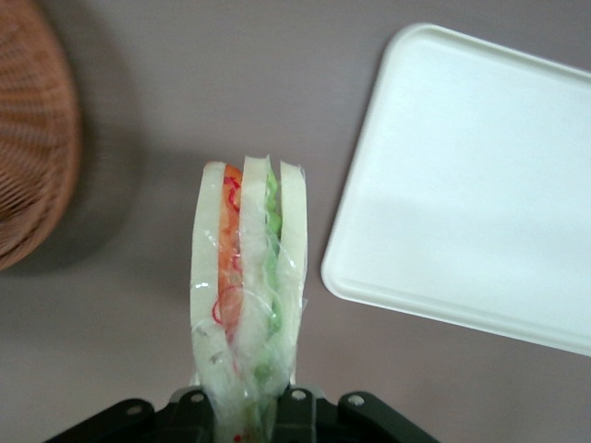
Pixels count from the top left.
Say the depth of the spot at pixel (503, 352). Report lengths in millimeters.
408 millimeters.
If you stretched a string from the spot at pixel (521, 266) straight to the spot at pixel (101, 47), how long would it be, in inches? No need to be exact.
18 inches.
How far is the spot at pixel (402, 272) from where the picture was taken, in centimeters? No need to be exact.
38 centimeters.
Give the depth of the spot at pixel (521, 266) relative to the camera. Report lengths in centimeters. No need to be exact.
38 centimeters.
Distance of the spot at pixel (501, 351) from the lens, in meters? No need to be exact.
0.41 meters.
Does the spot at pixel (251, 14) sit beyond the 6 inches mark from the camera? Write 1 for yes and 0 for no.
1
